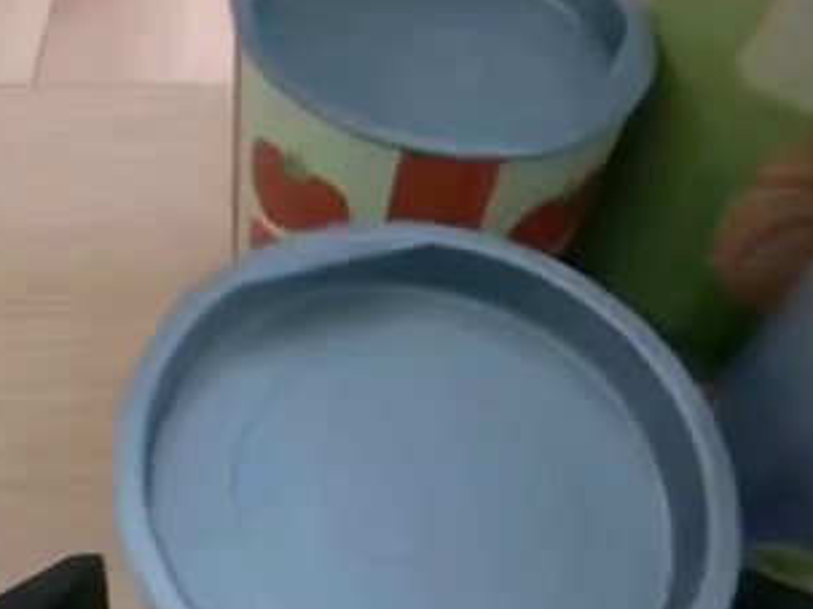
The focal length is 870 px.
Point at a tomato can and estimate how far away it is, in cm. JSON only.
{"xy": [436, 84], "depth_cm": 13.3}
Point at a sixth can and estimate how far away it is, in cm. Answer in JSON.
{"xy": [422, 527], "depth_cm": 8.6}
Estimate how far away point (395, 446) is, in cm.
9.0
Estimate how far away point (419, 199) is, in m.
0.12
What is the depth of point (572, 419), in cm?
9.3
